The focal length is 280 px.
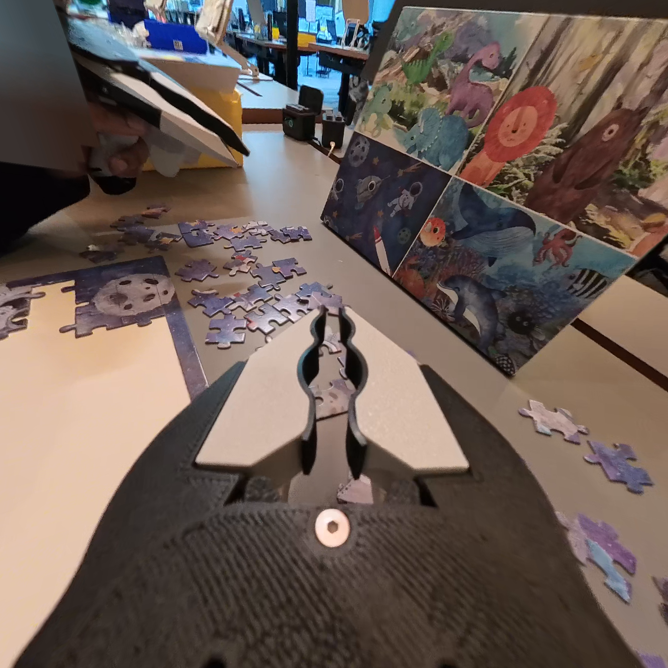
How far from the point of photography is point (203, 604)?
0.041 metres

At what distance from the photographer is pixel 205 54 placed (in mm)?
1546

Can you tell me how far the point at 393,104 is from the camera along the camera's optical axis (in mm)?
293

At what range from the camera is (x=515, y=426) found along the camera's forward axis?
206 millimetres

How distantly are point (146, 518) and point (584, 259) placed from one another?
0.269 meters

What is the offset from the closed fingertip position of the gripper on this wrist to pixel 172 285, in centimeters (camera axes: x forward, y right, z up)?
(11.7, -15.6, 3.3)

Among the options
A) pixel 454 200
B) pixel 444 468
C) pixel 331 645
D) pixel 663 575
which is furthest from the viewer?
pixel 454 200

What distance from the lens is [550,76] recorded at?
203mm

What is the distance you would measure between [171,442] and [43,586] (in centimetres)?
13.8

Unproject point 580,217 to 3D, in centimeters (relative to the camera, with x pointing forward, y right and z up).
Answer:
(19.6, 17.2, 8.1)

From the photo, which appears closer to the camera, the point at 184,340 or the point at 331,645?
the point at 331,645

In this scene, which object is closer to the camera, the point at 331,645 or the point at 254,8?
the point at 331,645

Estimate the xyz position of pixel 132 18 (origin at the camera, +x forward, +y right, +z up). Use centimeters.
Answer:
(181.1, -130.5, 203.8)

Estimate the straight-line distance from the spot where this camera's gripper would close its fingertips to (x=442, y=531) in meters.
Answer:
0.116

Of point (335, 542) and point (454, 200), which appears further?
point (454, 200)

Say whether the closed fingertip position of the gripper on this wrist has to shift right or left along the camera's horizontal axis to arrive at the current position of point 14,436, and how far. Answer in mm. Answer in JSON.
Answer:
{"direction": "left", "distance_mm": 189}

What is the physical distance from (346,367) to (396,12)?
16.89 inches

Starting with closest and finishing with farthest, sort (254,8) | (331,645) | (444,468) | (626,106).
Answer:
1. (331,645)
2. (444,468)
3. (626,106)
4. (254,8)

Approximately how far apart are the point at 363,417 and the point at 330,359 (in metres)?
0.155

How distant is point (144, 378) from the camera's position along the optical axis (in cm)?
20.1

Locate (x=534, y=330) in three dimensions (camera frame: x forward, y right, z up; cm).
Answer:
(21.9, 15.7, 0.3)

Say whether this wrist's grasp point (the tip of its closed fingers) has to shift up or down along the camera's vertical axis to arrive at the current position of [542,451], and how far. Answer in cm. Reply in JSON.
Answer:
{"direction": "down", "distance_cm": 9.6}

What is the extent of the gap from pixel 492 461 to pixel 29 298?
0.350 metres

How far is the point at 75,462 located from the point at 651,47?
41.7 cm

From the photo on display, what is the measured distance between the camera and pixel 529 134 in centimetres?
21.4

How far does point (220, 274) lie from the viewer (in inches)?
11.46

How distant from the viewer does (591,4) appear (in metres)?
0.185
